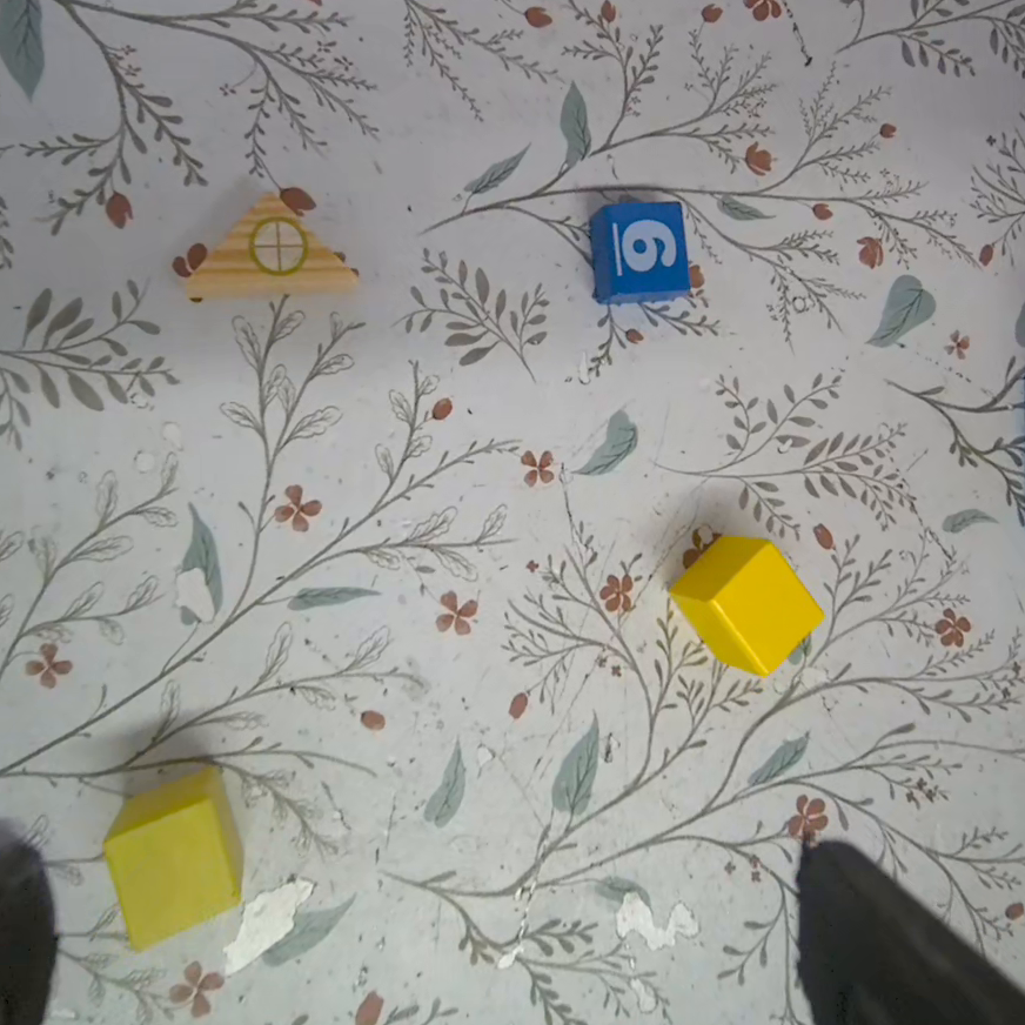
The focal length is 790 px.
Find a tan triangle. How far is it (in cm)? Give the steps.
Pixel: (260, 266)
Endpoints: (266, 198), (272, 296)
Span in the image = √((272 - 266)² + (296 - 198)²) = 98 px
True span ≈ 3.0 cm
Depth = focal length × true span / span in the image = 790 × 3.0 / 98 = 24.2 cm
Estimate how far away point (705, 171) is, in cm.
29.8
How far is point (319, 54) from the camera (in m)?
0.275
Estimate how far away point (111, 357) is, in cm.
25.5
